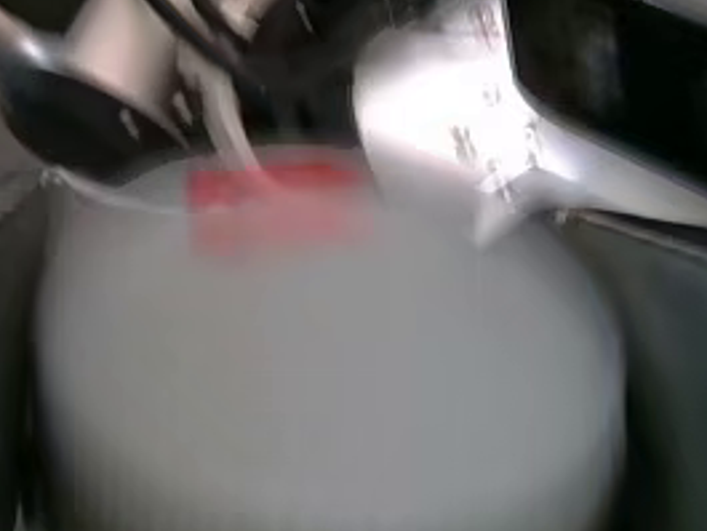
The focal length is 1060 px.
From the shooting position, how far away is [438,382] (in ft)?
0.26

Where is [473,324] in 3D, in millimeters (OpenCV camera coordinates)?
(9, 4, 85)

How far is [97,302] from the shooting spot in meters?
0.08

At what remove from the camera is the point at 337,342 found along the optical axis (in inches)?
3.20

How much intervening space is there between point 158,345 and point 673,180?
0.08m

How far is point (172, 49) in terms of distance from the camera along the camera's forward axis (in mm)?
299

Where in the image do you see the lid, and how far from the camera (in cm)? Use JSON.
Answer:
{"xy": [313, 372], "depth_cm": 7.9}

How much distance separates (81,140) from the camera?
0.30 metres

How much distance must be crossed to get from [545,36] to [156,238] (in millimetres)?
67

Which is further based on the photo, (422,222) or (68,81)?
(68,81)

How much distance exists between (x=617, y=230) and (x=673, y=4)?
0.03 metres

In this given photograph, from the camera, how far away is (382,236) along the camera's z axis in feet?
0.30

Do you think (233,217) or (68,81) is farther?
(68,81)

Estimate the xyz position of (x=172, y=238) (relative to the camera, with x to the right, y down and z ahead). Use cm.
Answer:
(-1.5, -0.2, 8.7)

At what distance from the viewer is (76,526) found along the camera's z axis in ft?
0.24

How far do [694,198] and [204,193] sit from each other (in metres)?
0.07

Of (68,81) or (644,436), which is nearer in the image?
(644,436)

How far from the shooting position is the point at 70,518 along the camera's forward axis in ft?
0.24
